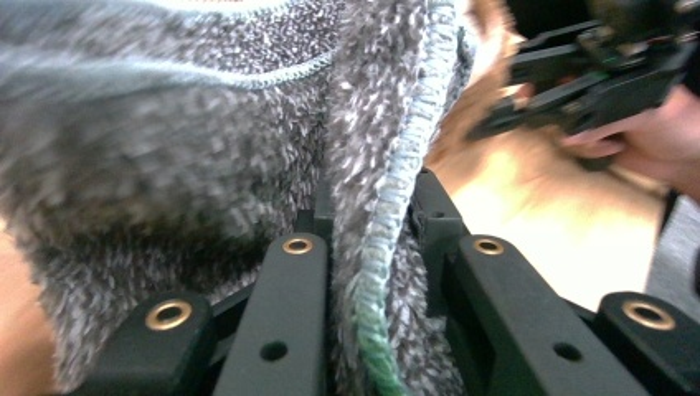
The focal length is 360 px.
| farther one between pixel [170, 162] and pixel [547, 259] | pixel [547, 259] |
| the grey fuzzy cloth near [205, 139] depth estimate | 10.1 cm |
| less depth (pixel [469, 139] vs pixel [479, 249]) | pixel [479, 249] |
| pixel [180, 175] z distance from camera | 9.7 cm |
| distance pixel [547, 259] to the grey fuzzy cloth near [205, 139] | 22.0 cm |
